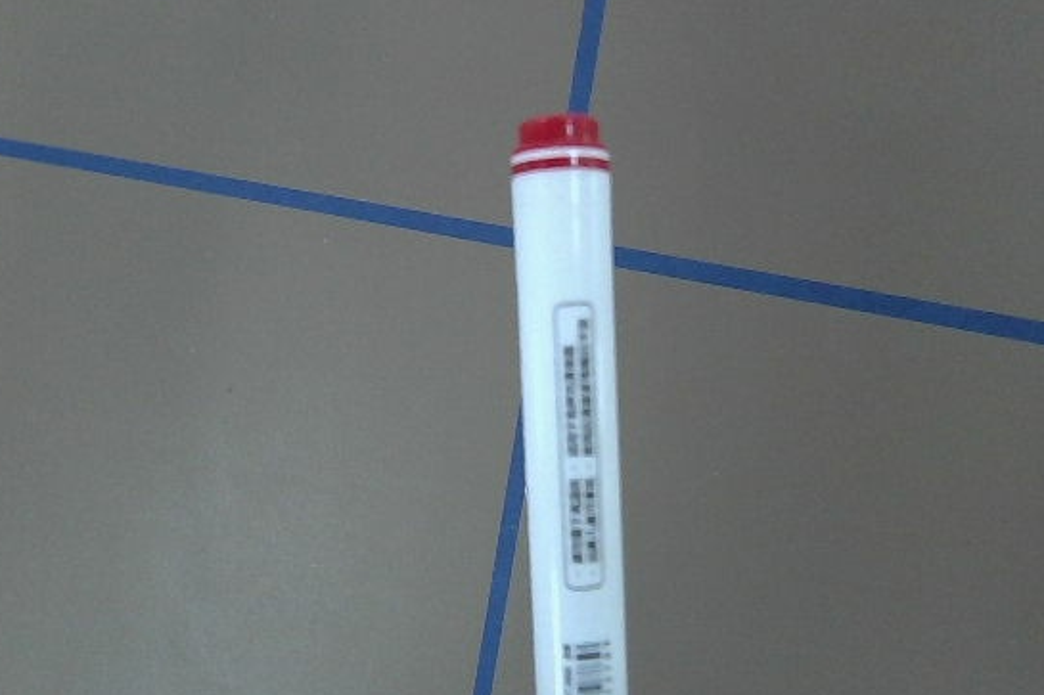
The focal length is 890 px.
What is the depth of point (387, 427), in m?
0.479
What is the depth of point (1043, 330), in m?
0.388
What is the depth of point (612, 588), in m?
0.133
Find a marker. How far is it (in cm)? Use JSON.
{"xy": [558, 165], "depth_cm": 12.6}
